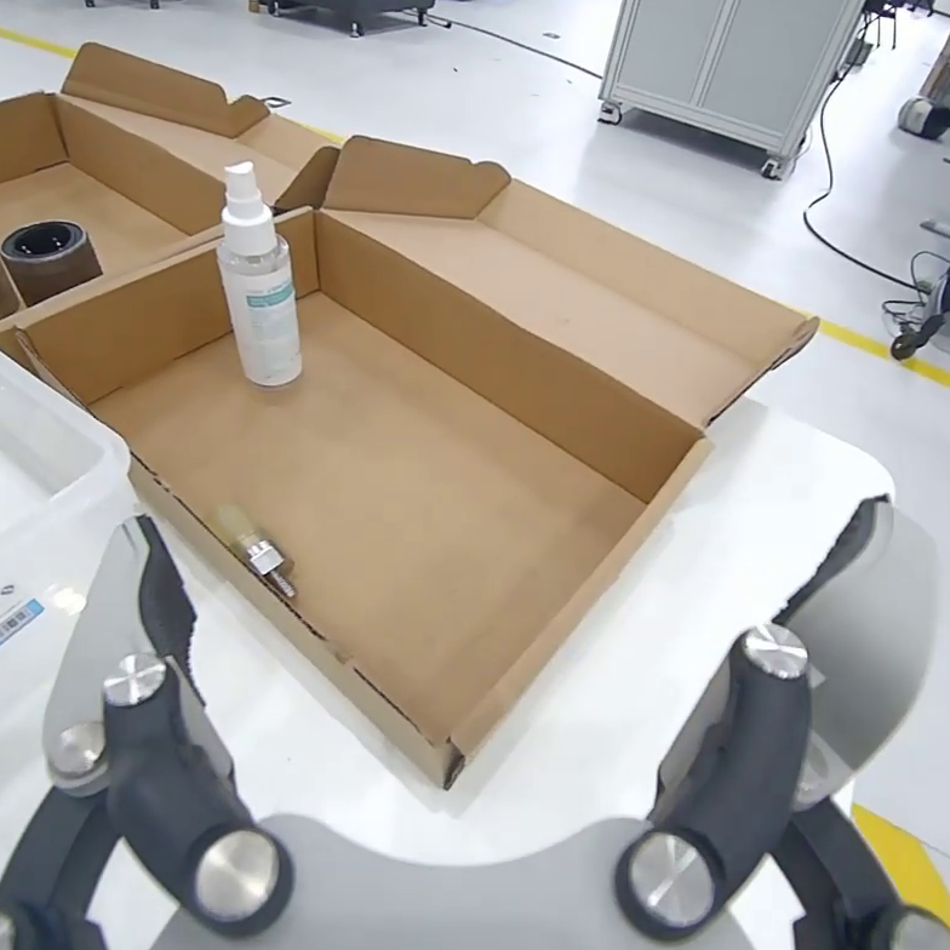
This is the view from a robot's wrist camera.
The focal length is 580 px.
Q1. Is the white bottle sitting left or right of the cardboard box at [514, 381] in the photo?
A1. left

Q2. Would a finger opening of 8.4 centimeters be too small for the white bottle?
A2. nope

